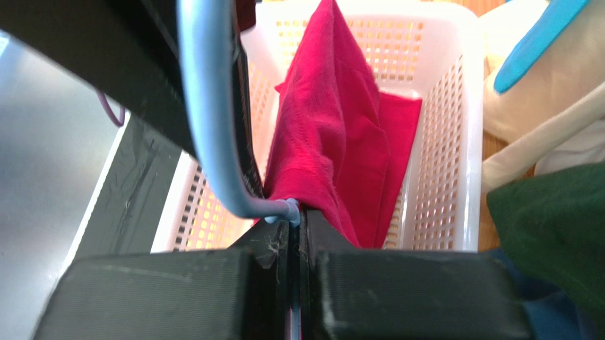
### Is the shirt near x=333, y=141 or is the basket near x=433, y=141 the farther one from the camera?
The basket

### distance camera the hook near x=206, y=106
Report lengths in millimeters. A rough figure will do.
51mm

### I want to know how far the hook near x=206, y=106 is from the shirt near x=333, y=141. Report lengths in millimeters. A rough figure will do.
122mm

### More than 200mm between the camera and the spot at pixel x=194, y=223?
Yes

